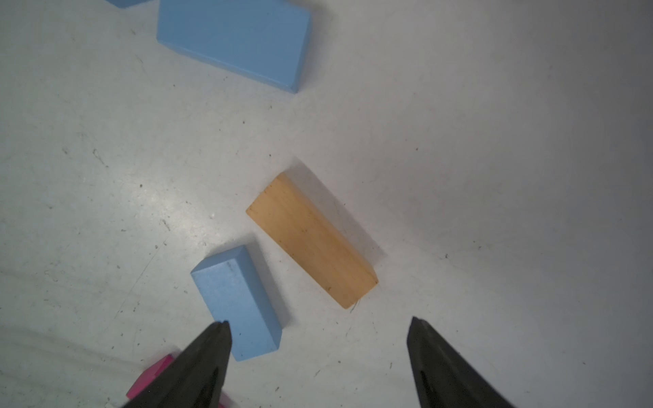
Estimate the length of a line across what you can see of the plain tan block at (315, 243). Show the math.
Real size ~ 7.3 cm
Edges: (263, 191), (365, 293)
Apparent size = sqrt((365 - 263)**2 + (293 - 191)**2) = 144 px
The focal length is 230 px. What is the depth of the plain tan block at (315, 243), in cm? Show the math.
Distance = focal length * real size / apparent size = 230 * 7.3 / 144 = 11.7 cm
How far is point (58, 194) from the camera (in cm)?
12.8
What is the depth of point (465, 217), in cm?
12.8
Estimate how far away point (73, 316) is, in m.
0.148
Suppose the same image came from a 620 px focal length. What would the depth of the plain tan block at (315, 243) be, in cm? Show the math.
Distance = focal length * real size / apparent size = 620 * 7.3 / 144 = 31.4 cm
